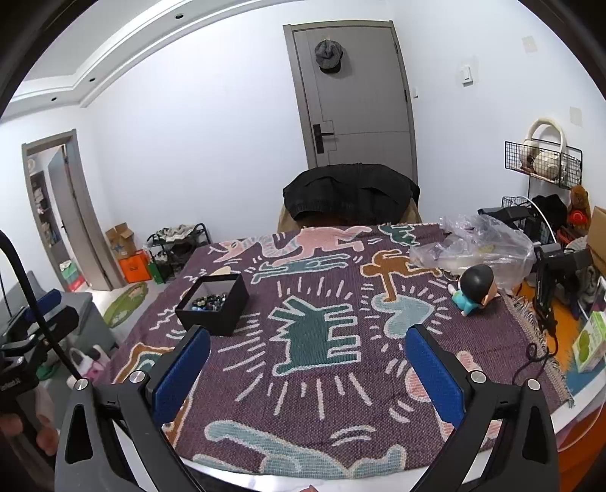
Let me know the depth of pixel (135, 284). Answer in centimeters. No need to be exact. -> approx. 223 centimeters
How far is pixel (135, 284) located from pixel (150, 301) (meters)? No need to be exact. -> approx. 0.65 meters
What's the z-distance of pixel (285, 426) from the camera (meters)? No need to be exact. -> approx. 0.23 meters
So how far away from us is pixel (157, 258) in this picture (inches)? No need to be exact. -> approx. 78 inches
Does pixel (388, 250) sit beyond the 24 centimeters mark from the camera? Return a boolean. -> true
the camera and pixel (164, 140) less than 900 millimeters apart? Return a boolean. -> false
